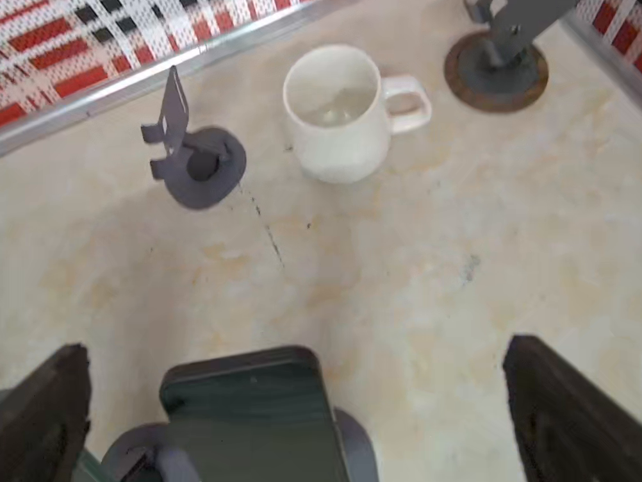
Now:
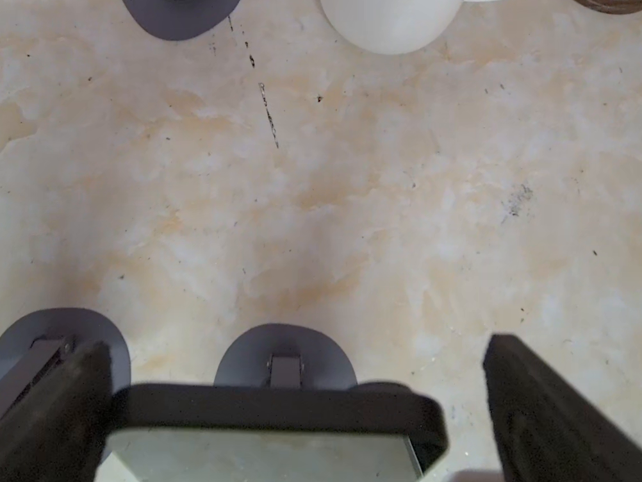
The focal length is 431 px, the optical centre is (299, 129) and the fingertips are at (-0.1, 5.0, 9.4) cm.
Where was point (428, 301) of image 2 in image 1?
[416, 365]
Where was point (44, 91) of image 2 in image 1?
[123, 265]
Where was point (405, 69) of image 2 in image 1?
[366, 190]
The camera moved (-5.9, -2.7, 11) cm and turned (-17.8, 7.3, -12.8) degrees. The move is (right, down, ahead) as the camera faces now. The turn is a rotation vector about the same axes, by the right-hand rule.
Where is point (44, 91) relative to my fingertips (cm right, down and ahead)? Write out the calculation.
Same point in image 1: (123, 265)
Lens distortion: small
With the camera's turn undone = (123, 265) rotated by (17.8, -7.3, 12.8) degrees = (51, 83)
Disparity in y = 83 - 91 = -8 px, too small to triangulate
Depth by eye ≈ 27.9 cm
Right of the camera ≈ -16.6 cm
Down from the camera ≈ -2.3 cm
From the fingertips = (right, down, depth) - fingertips = (-16.6, -2.3, 27.9) - (-0.1, 5.0, 9.4) = (-16.5, -7.3, 18.5) cm
Would the fingertips close on that exact spot? no
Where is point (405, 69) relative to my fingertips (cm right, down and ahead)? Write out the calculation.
Same point in image 1: (366, 190)
Lens distortion: small
With the camera's turn undone = (366, 190) rotated by (17.8, -7.3, 12.8) degrees = (311, 63)
Disparity in x = 311 - 405 = -94 px
Pixels from centre = 311 - 299 = 12 px
Depth = (focal length * move right - pixels from centre * move ahead) / disparity = (431 * (-5.9) - 12 * 11) / (-94) = (-2542.9 - 132) / (-94) = -2674.9 / (-94) = 28.5 cm
Right of the camera ≈ 7.0 cm
Down from the camera ≈ -3.7 cm
From the fingertips = (right, down, depth) - fingertips = (7.0, -3.7, 28.5) - (-0.1, 5.0, 9.4) = (7.1, -8.7, 19.1) cm
Would the fingertips close on that exact spot? no
